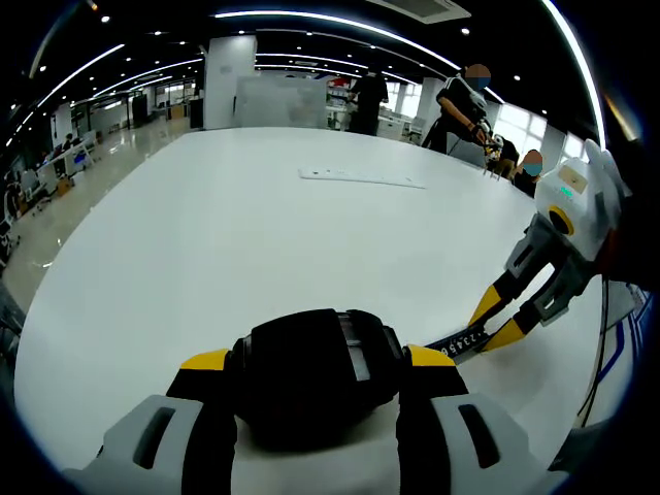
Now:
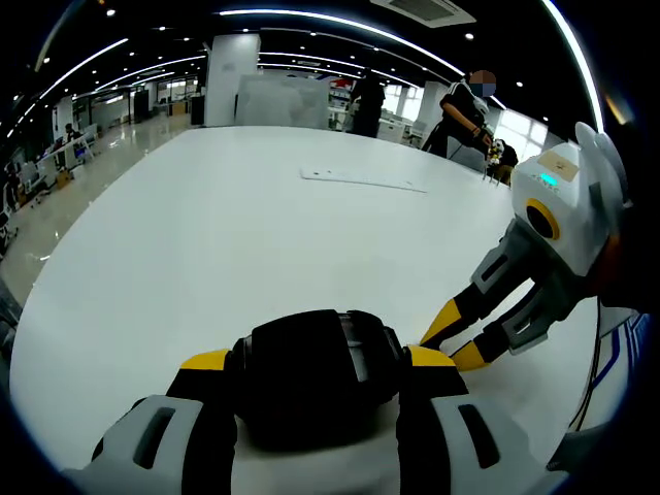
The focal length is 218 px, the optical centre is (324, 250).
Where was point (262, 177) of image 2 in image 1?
[261, 178]
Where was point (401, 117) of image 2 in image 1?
[400, 114]
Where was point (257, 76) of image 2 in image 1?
[254, 78]
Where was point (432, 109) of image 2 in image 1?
[431, 105]
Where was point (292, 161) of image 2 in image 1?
[291, 161]
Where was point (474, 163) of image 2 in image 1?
[475, 158]
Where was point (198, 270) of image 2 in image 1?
[198, 272]
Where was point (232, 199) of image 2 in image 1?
[232, 200]
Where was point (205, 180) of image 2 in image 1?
[205, 183]
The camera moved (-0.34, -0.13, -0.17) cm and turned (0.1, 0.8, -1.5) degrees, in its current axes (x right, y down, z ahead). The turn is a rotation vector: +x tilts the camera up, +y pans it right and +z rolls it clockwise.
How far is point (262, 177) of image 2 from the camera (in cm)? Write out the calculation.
Match in image 1: (261, 178)
Lens distortion: small
Corrected for the turn = (261, 178) rotated by (-0.1, -0.8, 1.5) degrees = (260, 176)
Disparity in x = 260 - 262 = -2 px, too small to triangulate
Depth ≈ 37.7 cm
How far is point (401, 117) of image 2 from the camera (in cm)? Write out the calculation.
Match in image 1: (400, 114)
Lens distortion: too large to triangulate
Depth ≈ 469.8 cm
